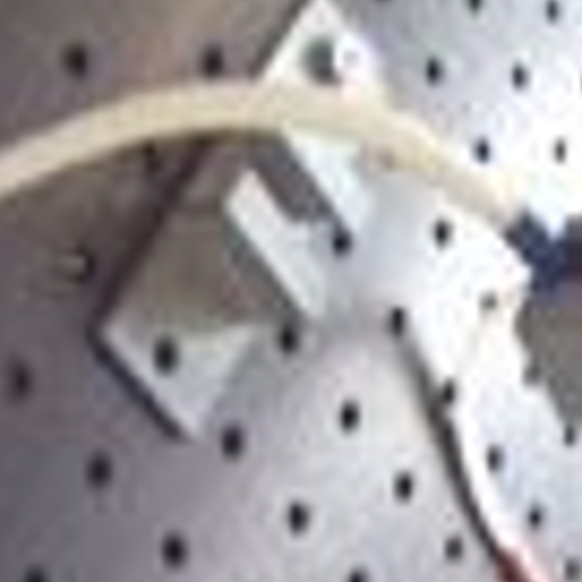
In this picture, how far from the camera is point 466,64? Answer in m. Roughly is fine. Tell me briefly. From the lens, point 466,64 is about 0.26 m away.
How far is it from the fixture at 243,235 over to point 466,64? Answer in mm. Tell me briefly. A straight line from the fixture at 243,235 to point 466,64 would be 100 mm long.
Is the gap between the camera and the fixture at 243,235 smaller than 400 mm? Yes
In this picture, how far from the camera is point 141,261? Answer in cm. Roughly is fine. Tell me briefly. The z-distance from the camera to point 141,261 is 20 cm.
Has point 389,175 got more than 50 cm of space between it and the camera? No
